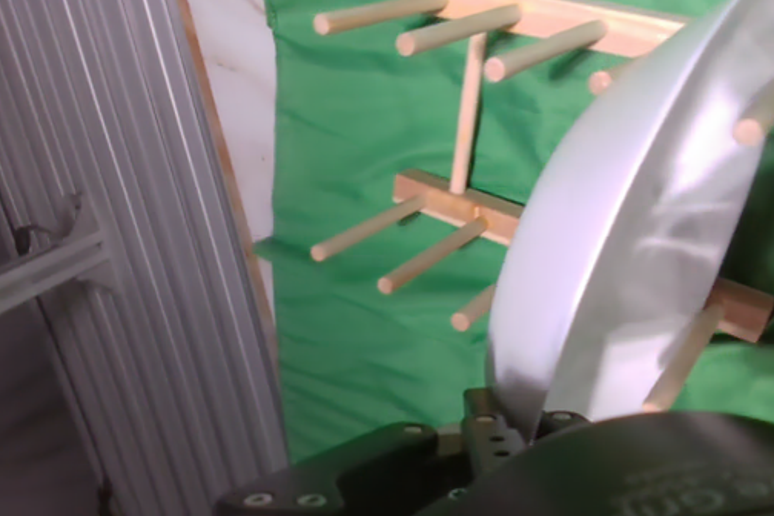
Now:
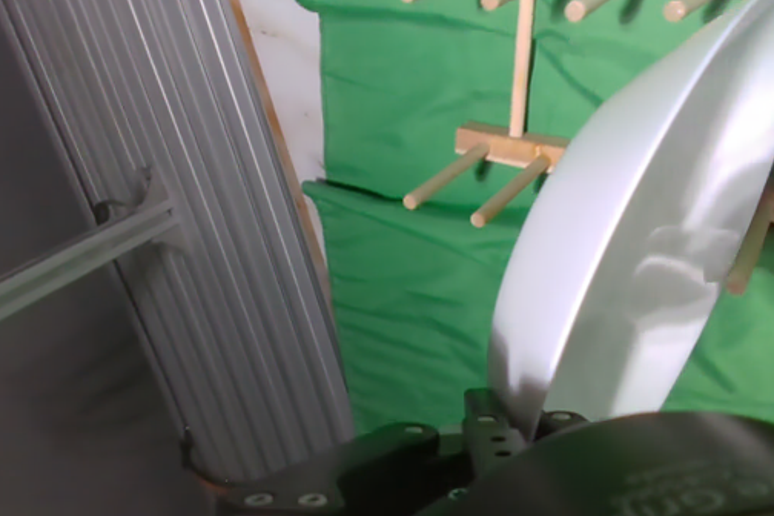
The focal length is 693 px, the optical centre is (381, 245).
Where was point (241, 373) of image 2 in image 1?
[170, 425]
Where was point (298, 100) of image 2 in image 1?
[254, 140]
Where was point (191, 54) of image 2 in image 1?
[134, 77]
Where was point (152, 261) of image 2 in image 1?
[77, 298]
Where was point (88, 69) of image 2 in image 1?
[16, 81]
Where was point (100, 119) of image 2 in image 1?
[27, 136]
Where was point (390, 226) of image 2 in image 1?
[349, 287]
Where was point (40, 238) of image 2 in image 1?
out of view
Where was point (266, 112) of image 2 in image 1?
[216, 149]
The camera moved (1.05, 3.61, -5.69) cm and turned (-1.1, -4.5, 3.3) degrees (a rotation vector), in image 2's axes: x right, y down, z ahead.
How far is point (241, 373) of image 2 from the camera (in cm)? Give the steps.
In image 1: (170, 425)
Lens distortion: small
Without the rotation = (170, 425) rotated by (1.1, 4.5, -3.3) degrees = (239, 417)
Shift in y = 417 - 373 = 44 px
Pixels from centre = 417 - 245 = 172 px
Depth = (focal length * move down - pixels from centre * move ahead) / shift = (693 * 3.61 - 172 * (-5.69)) / 44 = (2501.73 - (-978.68)) / 44 = 3480.41 / 44 = 79.1 cm
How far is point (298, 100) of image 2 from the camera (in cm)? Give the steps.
In image 1: (254, 140)
Lens distortion: small
Without the rotation = (254, 140) rotated by (1.1, 4.5, -3.3) degrees = (303, 134)
Shift in y = 134 - 100 = 34 px
Pixels from centre = 134 - 245 = -111 px
Depth = (focal length * move down - pixels from centre * move ahead) / shift = (693 * 3.61 - (-111) * (-5.69)) / 34 = (2501.73 - 631.59) / 34 = 1870.14 / 34 = 55.0 cm
